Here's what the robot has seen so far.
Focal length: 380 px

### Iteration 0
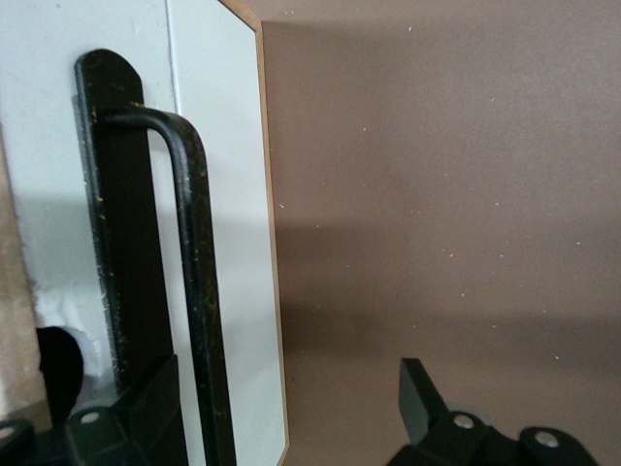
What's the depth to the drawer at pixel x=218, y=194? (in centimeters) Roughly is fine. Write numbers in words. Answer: twenty-one centimetres
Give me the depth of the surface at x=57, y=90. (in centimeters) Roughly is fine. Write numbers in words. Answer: twelve centimetres
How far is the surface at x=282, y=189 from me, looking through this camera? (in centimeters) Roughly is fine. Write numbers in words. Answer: twenty-nine centimetres

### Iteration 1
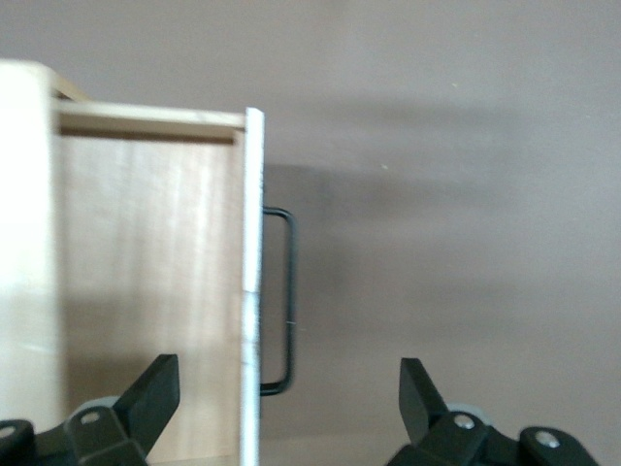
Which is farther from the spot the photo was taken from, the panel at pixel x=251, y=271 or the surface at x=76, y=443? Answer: the panel at pixel x=251, y=271
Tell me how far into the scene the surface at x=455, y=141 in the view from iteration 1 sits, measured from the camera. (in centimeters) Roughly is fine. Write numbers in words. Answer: fifty-one centimetres
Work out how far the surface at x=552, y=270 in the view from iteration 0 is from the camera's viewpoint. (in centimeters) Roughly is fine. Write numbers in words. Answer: twenty-five centimetres
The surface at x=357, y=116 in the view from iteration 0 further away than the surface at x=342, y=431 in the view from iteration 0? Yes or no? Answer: no
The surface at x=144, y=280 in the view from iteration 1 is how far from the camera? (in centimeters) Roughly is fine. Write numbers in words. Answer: thirty-one centimetres
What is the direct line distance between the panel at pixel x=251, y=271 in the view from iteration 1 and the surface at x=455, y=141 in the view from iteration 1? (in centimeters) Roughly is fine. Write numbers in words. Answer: thirty-seven centimetres
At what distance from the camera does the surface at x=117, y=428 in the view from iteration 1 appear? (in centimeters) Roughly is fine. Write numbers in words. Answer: ten centimetres
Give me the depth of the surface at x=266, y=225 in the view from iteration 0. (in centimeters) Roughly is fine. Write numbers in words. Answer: twenty-eight centimetres
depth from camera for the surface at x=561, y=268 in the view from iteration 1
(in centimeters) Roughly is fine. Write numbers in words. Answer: fifty-four centimetres
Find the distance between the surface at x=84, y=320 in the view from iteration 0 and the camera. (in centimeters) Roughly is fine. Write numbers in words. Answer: thirteen centimetres
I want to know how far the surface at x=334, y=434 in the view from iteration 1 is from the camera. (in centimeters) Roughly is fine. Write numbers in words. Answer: fifty centimetres
